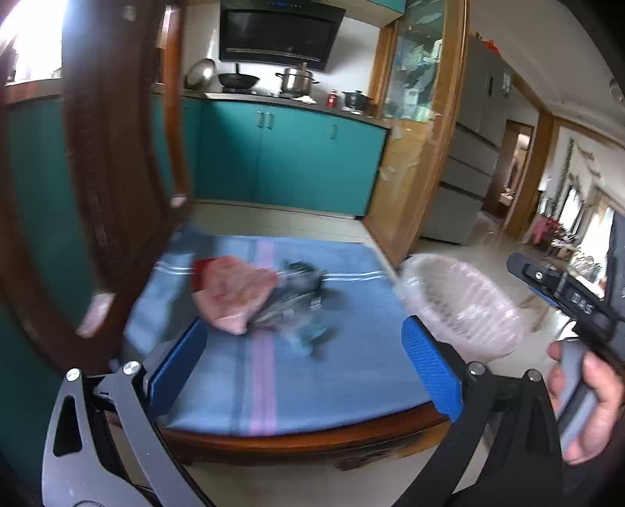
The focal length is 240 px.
I'm trying to figure out if the point at x=320, y=161 or the pink wrapper at x=234, y=296 is closer to the camera. Which?
Weighing the point at x=320, y=161 against the pink wrapper at x=234, y=296 for camera distance, the nearer is the pink wrapper at x=234, y=296.
From the camera, how far is the point at x=452, y=118? No need to be exact.
The camera sees the point at x=452, y=118 at a depth of 3 ft.
Is the point at x=470, y=272 out past 3.6 ft from the camera?
No
how far away is the pink wrapper at x=234, y=296 from the point at x=413, y=234
No need to be exact.
The point at x=413, y=234 and the pink wrapper at x=234, y=296 sit about 4 ft from each other.
Camera-to-point at x=413, y=234 range? No need to be exact.
The z-distance from the camera to the point at x=413, y=234 is 4 ft.
What distance separates the point at x=336, y=211 from the camera? No need to be exact.
In camera coordinates, the point at x=336, y=211 has a depth of 6 ft.
Work out how far the point at x=481, y=259 is from the camera's viewpoint. No need to be exact.
From the viewpoint of this photo, the point at x=481, y=259 is 6 ft away.
